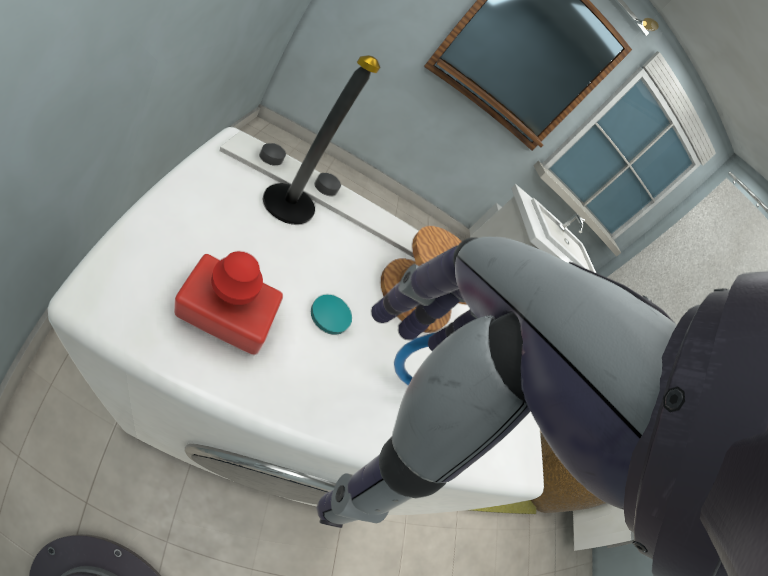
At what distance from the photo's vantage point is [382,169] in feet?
8.290

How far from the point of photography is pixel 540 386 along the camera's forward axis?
0.206 feet

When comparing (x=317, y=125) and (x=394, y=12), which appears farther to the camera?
(x=317, y=125)

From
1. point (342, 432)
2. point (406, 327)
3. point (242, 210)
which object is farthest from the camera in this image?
point (242, 210)

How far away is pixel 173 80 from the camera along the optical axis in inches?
37.27

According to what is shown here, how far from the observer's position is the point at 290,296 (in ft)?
1.686

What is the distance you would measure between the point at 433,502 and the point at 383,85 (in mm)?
2352

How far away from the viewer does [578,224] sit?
2597mm

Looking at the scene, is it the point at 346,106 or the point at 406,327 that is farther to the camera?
the point at 346,106

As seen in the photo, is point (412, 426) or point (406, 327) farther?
point (406, 327)

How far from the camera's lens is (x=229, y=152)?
60.4cm

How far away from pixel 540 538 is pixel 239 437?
201.9cm

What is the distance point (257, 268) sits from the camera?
0.369m

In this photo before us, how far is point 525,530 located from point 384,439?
5.687ft

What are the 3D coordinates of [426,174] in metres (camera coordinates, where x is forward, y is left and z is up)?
(2.510, -0.334, 0.891)

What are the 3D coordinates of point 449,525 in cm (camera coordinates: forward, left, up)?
(127.2, -30.7, -111.2)

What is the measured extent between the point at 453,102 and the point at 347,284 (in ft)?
6.658

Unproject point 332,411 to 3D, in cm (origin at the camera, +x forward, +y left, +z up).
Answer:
(44.3, 7.2, -17.3)

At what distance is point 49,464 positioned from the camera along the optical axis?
583 mm

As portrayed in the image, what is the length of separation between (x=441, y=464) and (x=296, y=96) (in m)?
2.612

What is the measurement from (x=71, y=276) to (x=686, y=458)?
1.811ft

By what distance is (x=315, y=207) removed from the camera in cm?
66.7

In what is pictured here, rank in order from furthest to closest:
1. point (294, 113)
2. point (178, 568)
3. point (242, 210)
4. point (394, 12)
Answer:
point (294, 113), point (394, 12), point (178, 568), point (242, 210)
